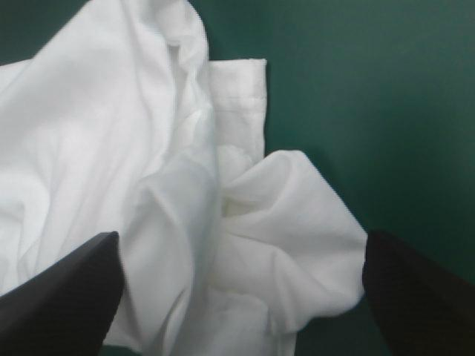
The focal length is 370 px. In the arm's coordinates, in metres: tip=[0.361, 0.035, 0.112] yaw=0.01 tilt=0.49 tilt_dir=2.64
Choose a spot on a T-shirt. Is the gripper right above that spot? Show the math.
T-shirt: pixel (89, 133)
Where the gripper would land: (267, 234)
Gap right in the picture ≈ -0.090 m
Gap up in the picture ≈ 0.037 m
Picture right, in the arm's axes = (cos(yaw), sin(yaw)) = (cos(0.01), sin(0.01)) = (1.000, 0.010)
Picture up, in the arm's axes = (-sin(yaw), cos(yaw)) = (-0.010, 1.000)
Move = gap right * picture right + gap up * picture up = -0.090 * (1.000, 0.010) + 0.037 * (-0.010, 1.000) = (-0.090, 0.036) m
Goal = tip + move = (0.361, 0.035) + (-0.090, 0.036) = (0.271, 0.071) m
Length of the move = sqrt((-0.090)^2 + 0.036^2) = 0.097 m
Lined up (within 0.02 m)? 0.097 >= 0.02, so no
